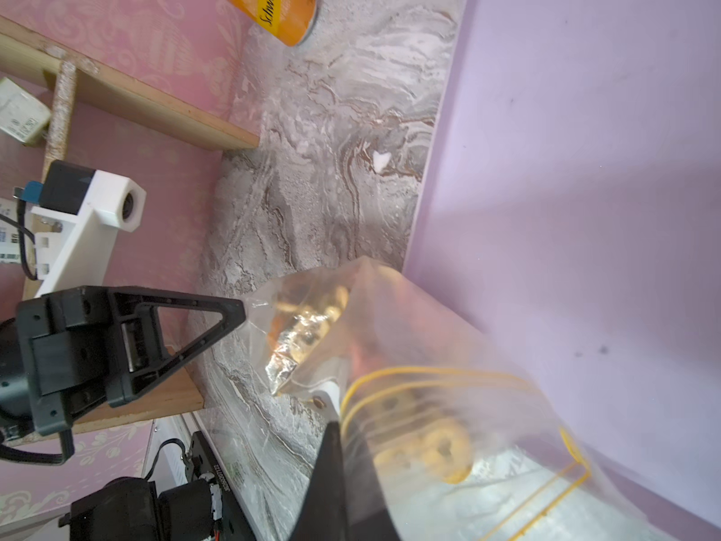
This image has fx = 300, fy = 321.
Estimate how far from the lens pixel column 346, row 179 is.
Close to 30.0 centimetres.
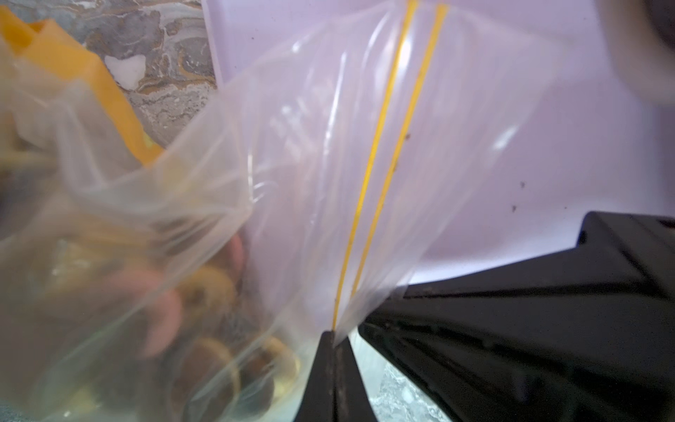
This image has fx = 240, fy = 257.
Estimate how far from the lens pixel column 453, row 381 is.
Close to 8.4 centimetres.
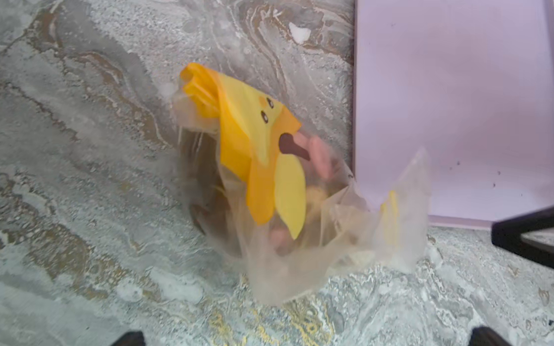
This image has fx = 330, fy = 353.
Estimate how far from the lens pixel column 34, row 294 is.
Close to 22.6 centimetres.
